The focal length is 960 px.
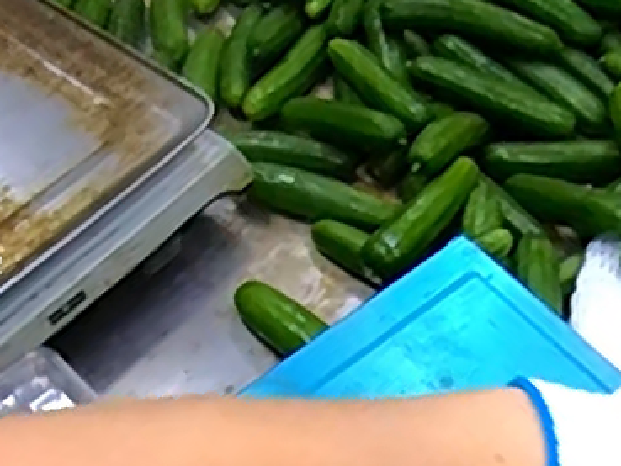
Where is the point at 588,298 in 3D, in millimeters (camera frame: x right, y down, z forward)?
(180, 43, 638)

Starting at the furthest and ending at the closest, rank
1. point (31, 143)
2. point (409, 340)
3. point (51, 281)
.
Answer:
point (31, 143) → point (51, 281) → point (409, 340)

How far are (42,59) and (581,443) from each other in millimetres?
533

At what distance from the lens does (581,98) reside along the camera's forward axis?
0.78m

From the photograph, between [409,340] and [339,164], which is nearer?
[409,340]

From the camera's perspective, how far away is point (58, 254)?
23.38 inches

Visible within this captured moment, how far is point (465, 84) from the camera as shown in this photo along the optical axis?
74.3 centimetres

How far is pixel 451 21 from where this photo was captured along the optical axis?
0.77 metres

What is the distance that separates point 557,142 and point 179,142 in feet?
1.01

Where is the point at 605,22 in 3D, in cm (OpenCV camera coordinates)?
(24.2, -17.4, 80.4)

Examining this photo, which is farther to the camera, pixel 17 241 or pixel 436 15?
pixel 436 15

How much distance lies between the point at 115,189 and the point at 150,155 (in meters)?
0.04

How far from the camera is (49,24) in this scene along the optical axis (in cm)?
72.3

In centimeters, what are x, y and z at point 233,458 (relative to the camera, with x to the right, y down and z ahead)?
(-2.3, 6.8, 28.8)

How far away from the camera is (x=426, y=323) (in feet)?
1.58

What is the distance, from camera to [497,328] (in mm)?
487

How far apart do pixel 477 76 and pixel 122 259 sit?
1.038 feet

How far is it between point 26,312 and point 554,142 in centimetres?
42.5

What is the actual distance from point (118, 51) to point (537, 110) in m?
0.32

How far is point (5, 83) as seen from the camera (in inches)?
27.65

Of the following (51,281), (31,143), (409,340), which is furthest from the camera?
(31,143)

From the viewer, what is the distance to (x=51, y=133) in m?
0.67

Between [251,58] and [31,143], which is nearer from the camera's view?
[31,143]
